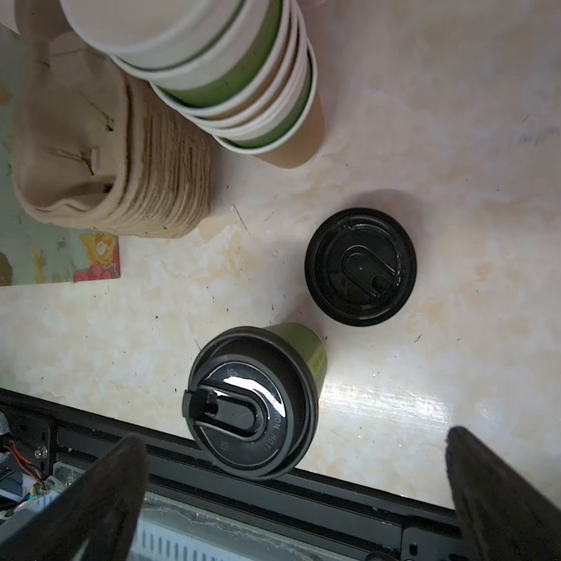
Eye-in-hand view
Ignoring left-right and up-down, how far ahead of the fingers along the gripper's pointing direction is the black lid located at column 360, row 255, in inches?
7.4 inches from the fingertips.
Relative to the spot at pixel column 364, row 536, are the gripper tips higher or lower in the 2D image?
The gripper tips are higher in the 2D image.
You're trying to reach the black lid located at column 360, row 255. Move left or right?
Looks like right.
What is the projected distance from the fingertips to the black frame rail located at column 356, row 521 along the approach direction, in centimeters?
Approx. 10.2 centimeters.
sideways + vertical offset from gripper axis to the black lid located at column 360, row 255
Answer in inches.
Shift 2.1 inches to the right and 0.9 inches down.
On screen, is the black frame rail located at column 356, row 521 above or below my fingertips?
In the photo, the black frame rail located at column 356, row 521 is below the fingertips.
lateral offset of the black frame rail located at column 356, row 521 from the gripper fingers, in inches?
2.1 inches to the right, roughly.
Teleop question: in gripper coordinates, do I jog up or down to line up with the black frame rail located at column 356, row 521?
Move down.
